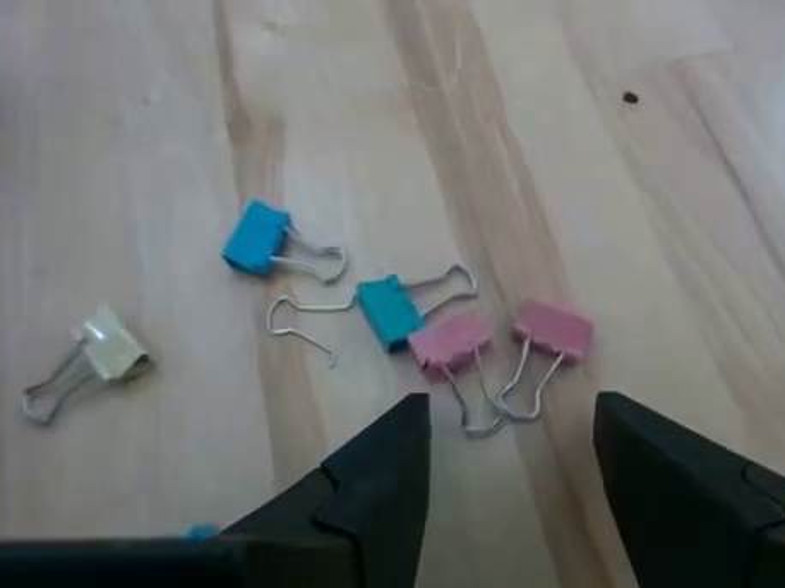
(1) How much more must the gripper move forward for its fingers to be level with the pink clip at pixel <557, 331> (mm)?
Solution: 16 mm
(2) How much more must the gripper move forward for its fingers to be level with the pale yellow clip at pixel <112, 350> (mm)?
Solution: 10 mm
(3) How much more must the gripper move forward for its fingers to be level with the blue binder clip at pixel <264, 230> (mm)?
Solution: 28 mm
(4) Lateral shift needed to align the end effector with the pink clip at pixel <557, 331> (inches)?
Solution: Right 0.5 in
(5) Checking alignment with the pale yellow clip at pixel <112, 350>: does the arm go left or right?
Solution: Left
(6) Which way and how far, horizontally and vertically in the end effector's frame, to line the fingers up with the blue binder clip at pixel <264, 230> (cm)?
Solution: Left 5.4 cm, up 3.0 cm
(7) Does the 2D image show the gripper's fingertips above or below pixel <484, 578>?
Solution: Above
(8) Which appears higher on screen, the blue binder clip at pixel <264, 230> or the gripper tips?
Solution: The blue binder clip at pixel <264, 230>
